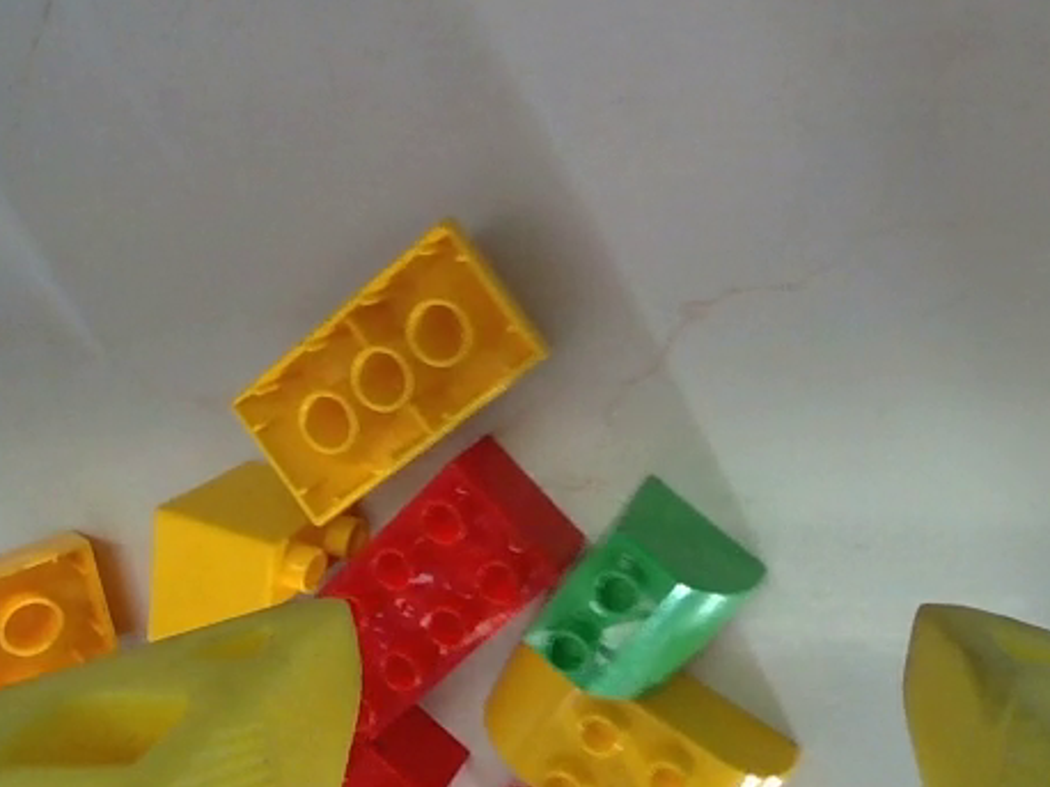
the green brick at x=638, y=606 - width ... 41mm
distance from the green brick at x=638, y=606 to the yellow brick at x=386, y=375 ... 65mm
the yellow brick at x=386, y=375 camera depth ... 175mm
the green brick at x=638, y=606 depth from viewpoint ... 159mm
